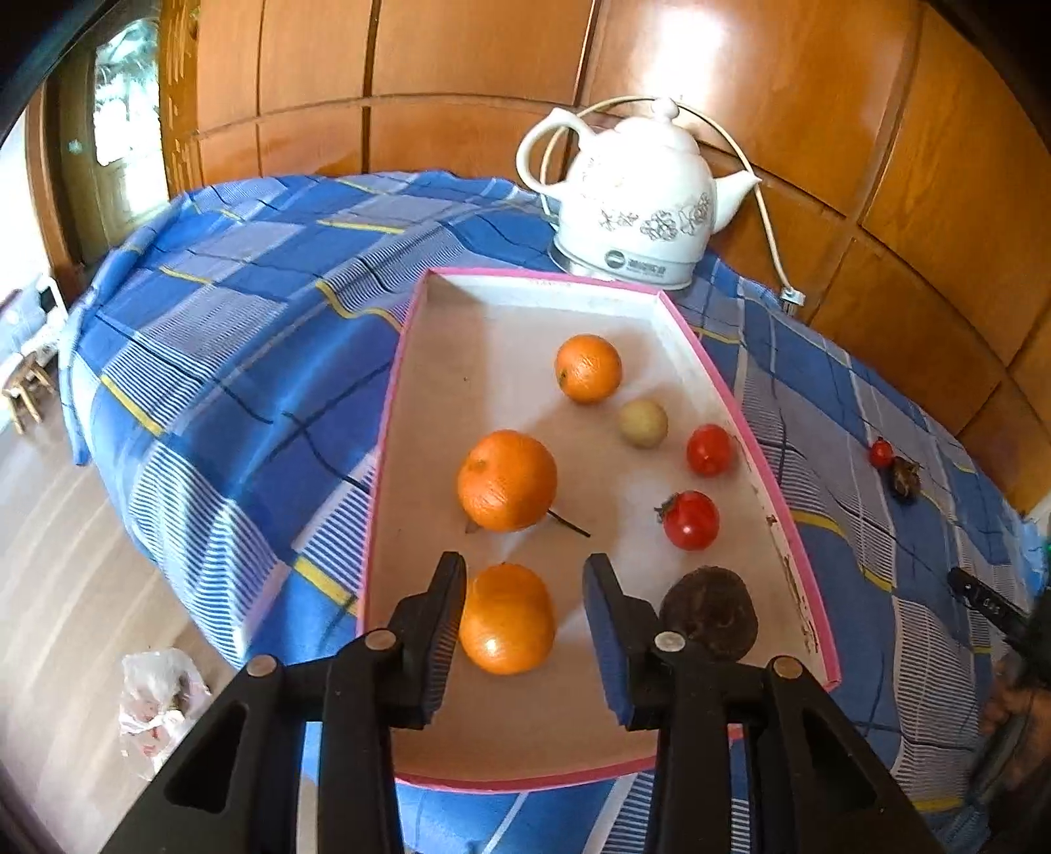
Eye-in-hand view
Input: gripper aperture needed for the pale small fruit at pixel <644, 423>? (in cm) A rough figure will do.
Output: Just about 3 cm.
Input: Estimate the distance that separates the pink-rimmed white tray at pixel <500, 329> and the orange at pixel <506, 618>. (in cm) A rough figure will do.
Output: Approximately 21 cm.
Input: Quick check: how far is the dark brown fruit at pixel <710, 611> from the white kettle at pixel <638, 211>? (in cm) A rough figure will do.
Output: Around 30 cm.
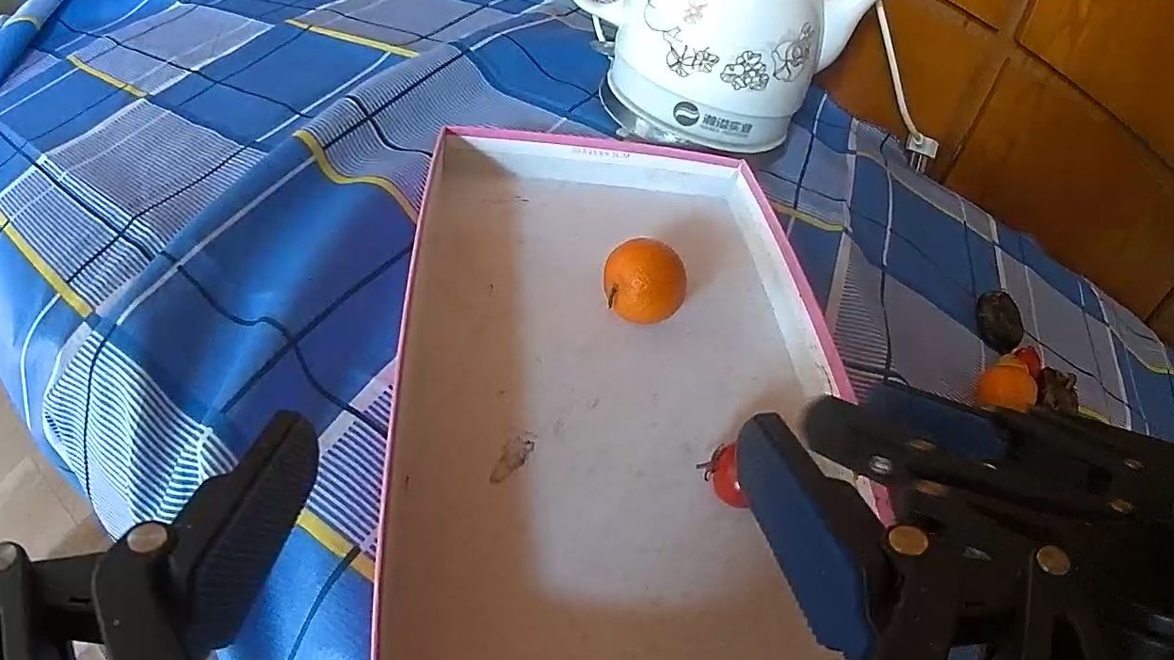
Input: gripper aperture needed for the orange? (in cm) A rough figure will do.
Output: Just about 4 cm.
Input: Estimate the distance that separates the orange at pixel <645, 280> and the white floral electric kettle at pixel <717, 40>. (in cm) A rough figure will do.
Output: Approximately 18 cm.
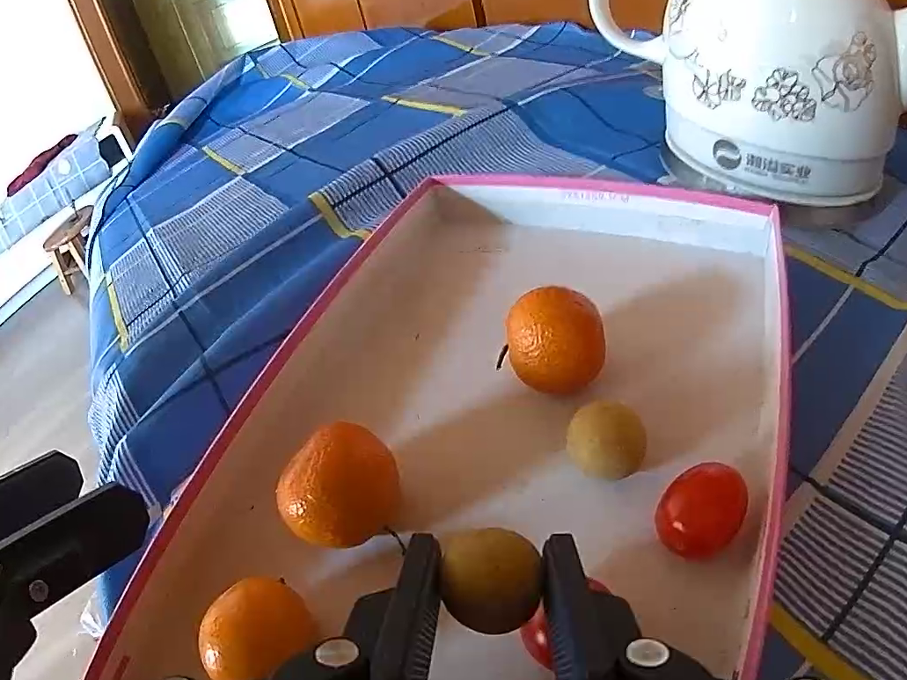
Input: Estimate the distance that separates the white ceramic kettle at pixel <775, 56> and the small yellowish fruit at pixel <605, 439>. (in cm) A rough figure will do.
Output: Approximately 21 cm.
